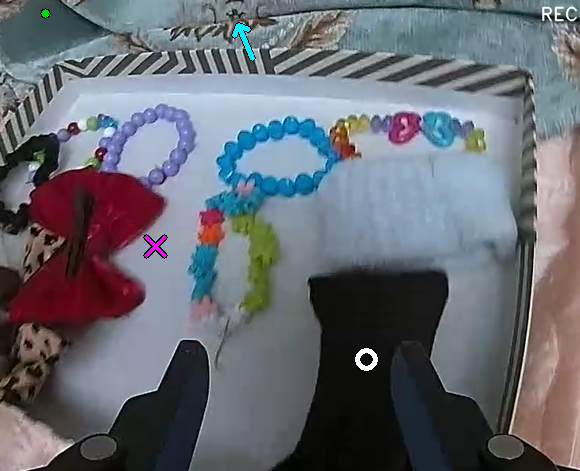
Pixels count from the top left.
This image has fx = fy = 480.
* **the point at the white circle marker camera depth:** 6 in
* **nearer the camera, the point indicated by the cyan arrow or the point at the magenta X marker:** The point at the magenta X marker
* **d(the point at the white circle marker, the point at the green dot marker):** 15 in
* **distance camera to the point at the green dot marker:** 14 in
